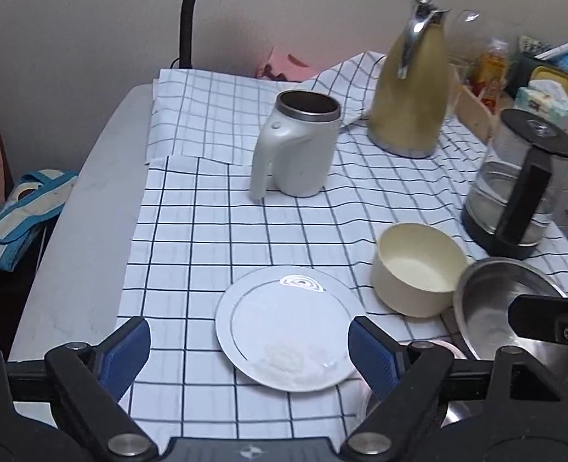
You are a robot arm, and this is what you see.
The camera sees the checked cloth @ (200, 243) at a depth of 486 millimetres.
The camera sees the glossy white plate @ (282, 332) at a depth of 400 millimetres.
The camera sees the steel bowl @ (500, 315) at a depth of 431 millimetres.
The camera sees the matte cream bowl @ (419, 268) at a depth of 490 millimetres.
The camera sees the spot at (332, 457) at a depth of 58 millimetres.
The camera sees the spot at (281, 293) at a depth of 438 millimetres.
